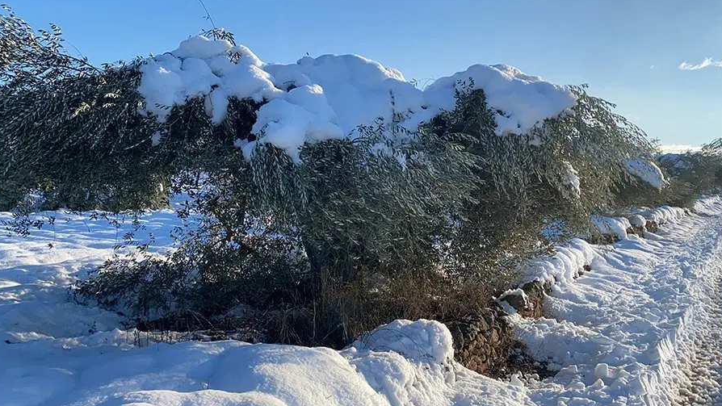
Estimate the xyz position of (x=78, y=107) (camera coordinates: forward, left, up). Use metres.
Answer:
(4.18, 2.53, 0.85)

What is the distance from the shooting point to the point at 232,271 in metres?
6.12

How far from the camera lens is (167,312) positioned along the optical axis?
6431 mm

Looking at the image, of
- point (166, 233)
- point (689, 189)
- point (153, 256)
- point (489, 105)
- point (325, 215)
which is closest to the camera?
point (325, 215)

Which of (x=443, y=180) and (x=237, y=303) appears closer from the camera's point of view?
(x=443, y=180)

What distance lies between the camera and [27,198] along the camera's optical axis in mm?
5452

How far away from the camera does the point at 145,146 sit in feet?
15.7

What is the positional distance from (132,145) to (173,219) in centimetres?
996

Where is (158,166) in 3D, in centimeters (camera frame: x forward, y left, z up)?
(488, 211, 38)

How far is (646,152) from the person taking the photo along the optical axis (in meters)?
6.31

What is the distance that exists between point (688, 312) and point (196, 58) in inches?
335

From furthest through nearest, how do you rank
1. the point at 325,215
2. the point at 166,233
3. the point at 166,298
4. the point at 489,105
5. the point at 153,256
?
the point at 166,233
the point at 153,256
the point at 166,298
the point at 489,105
the point at 325,215

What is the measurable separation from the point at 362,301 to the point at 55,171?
141 inches

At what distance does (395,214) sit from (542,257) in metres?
4.30

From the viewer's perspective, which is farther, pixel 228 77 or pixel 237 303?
pixel 237 303

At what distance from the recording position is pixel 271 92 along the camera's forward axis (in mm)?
4786

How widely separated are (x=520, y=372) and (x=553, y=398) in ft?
2.83

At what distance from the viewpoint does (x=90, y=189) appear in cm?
508

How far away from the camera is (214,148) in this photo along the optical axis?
4680 millimetres

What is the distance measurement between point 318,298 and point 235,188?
5.51 ft

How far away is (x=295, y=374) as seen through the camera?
145 inches

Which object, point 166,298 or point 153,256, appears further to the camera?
point 153,256

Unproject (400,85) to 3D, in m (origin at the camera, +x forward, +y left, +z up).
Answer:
(5.35, -0.45, 1.36)
